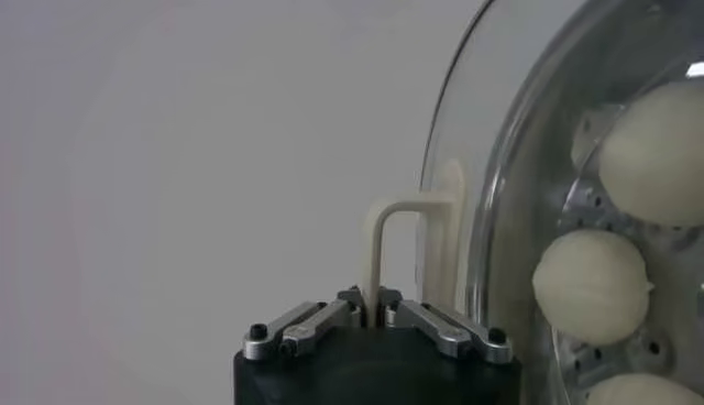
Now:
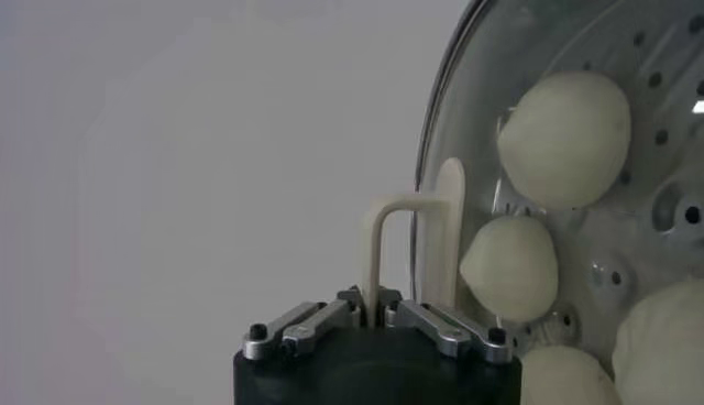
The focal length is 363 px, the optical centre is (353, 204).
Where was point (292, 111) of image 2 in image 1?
[348, 107]
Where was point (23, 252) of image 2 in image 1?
[71, 224]
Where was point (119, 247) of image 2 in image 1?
[163, 228]
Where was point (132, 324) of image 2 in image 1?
[167, 306]
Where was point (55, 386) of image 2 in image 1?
[87, 360]
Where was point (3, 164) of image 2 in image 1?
[63, 136]
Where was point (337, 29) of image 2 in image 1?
[402, 27]
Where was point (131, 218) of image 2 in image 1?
[178, 200]
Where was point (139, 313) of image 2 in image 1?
[175, 296]
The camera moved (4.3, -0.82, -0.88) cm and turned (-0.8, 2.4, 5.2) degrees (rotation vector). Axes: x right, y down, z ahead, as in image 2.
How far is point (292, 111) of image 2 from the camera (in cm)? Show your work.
Same point in image 1: (348, 107)
Lens distortion: small
Without the rotation = (348, 107) rotated by (0.8, -2.4, -5.2) degrees = (324, 103)
Parallax in x = 324 - 292 = 32 px
Pixels from centre = 324 - 353 = -29 px
Depth = (focal length · move right - pixels from centre · move ahead) / parallax = (363 · 4.3 - (-29) · (-0.88)) / 32 = (1560.9 - 25.52) / 32 = 1535.38 / 32 = 48.0 cm
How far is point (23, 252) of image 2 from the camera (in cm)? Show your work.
Same point in image 1: (71, 224)
Lens distortion: small
Without the rotation = (71, 224) rotated by (0.8, -2.4, -5.2) degrees = (49, 247)
Parallax in x = 49 - 23 = 26 px
Pixels from centre = 49 - 353 = -304 px
Depth = (focal length · move right - pixels from centre · move ahead) / parallax = (363 · 4.3 - (-304) · (-0.88)) / 26 = (1560.9 - 267.52) / 26 = 1293.38 / 26 = 49.7 cm
